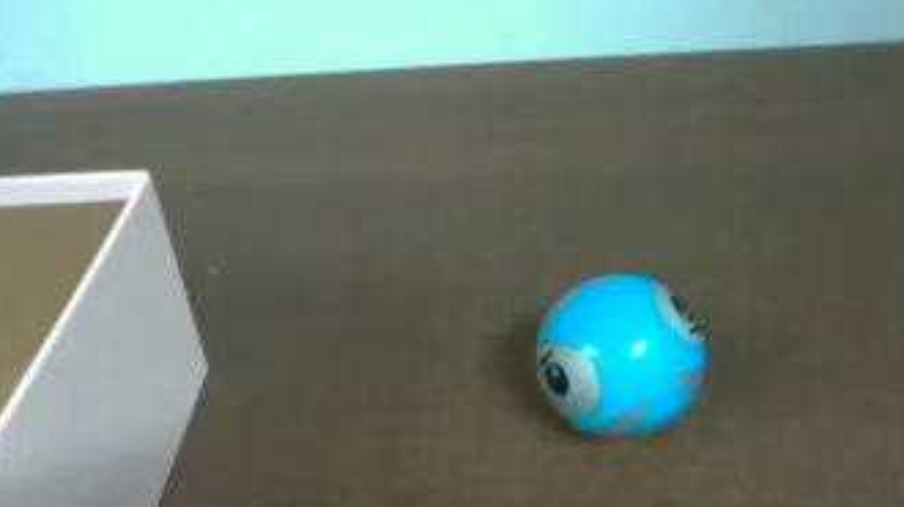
<question>How wide does the hand have to open to take the blue ball? (in meters)</question>
<answer>0.058</answer>
